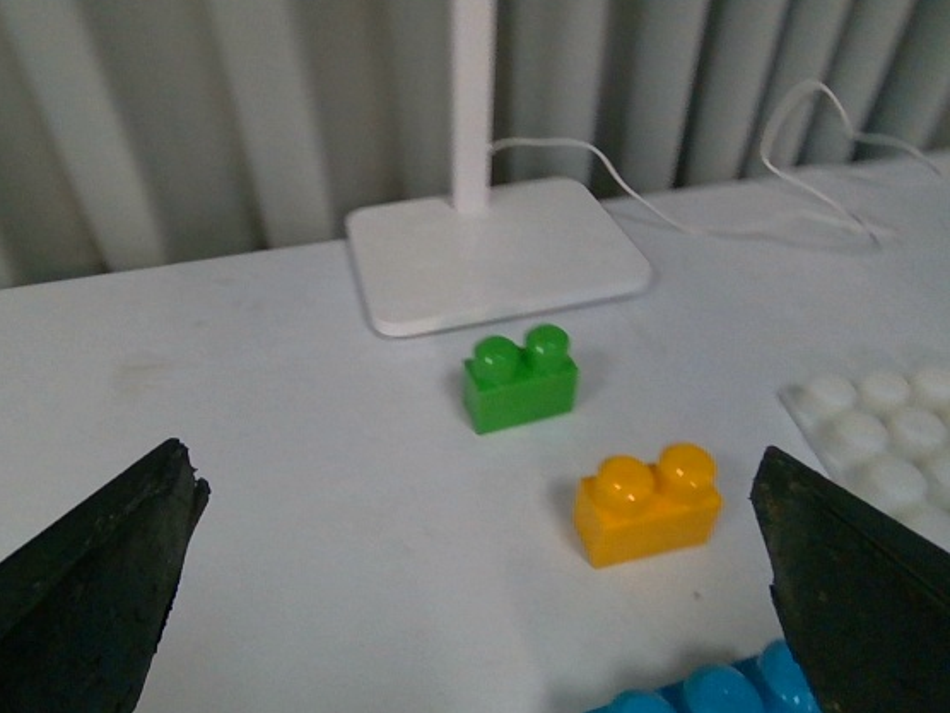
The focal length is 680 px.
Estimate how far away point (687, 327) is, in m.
0.498
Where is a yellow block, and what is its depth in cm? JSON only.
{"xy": [650, 503], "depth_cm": 33.0}
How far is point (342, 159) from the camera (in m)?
0.628
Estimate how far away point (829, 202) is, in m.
0.611
